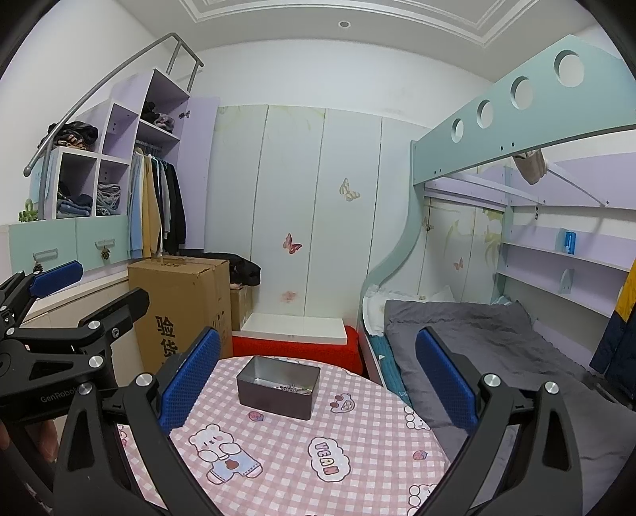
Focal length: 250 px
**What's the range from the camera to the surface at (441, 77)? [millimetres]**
around 1403 mm

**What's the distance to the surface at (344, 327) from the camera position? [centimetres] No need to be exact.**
around 151 cm

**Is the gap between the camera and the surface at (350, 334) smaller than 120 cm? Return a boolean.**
false

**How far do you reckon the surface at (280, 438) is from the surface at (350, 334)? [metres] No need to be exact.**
around 1.27 m

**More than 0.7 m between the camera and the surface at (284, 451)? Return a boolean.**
false

